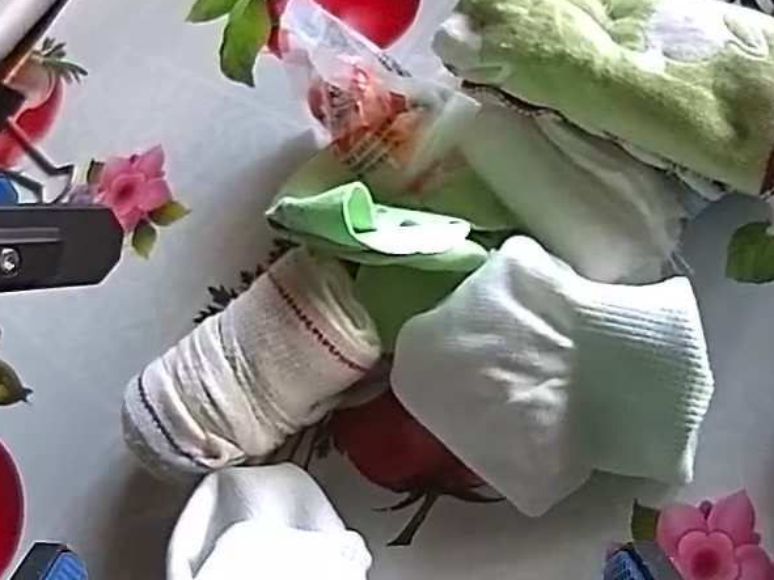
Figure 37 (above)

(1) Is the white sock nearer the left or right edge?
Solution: Left
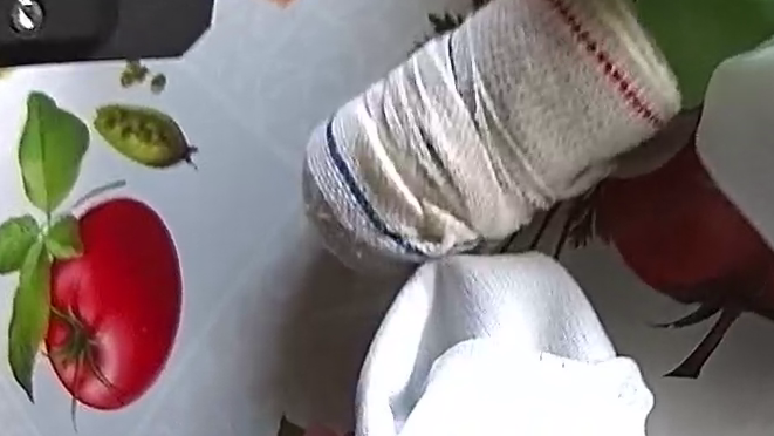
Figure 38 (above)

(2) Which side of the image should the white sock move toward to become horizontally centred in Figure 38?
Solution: Left
